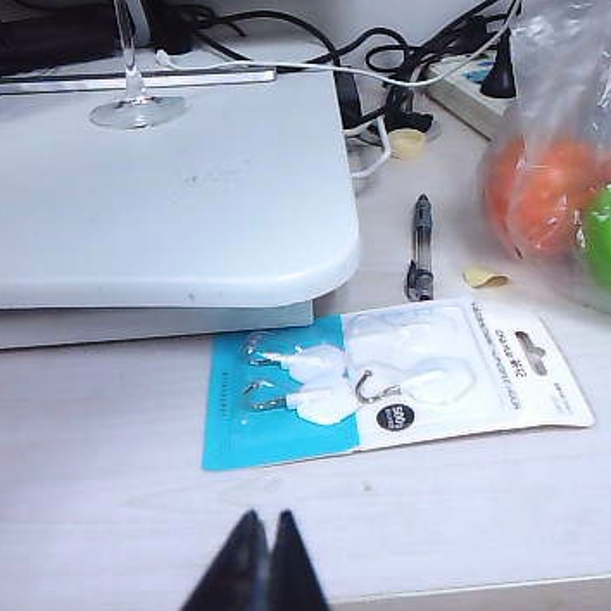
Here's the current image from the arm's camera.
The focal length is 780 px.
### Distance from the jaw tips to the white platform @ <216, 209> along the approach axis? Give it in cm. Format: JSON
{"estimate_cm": 32}

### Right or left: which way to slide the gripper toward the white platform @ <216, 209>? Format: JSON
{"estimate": "left"}

